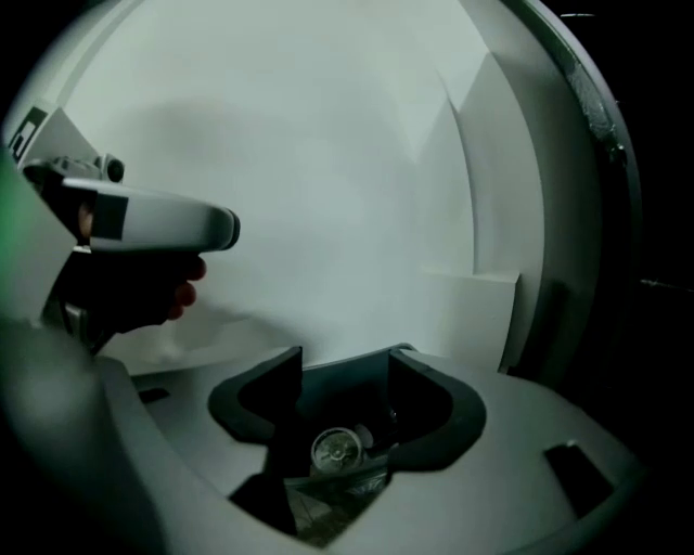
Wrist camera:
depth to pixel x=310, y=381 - 268mm
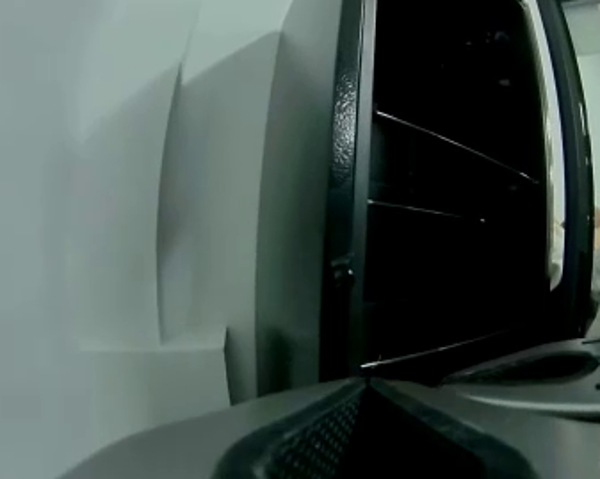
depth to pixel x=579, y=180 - 245mm
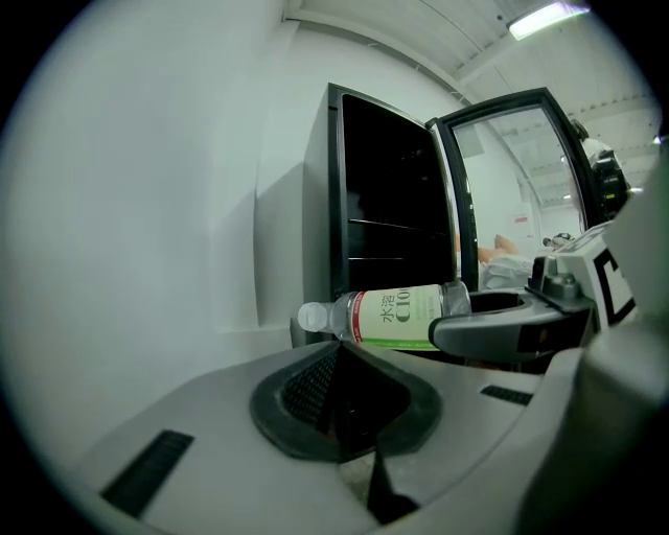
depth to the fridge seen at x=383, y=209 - 595mm
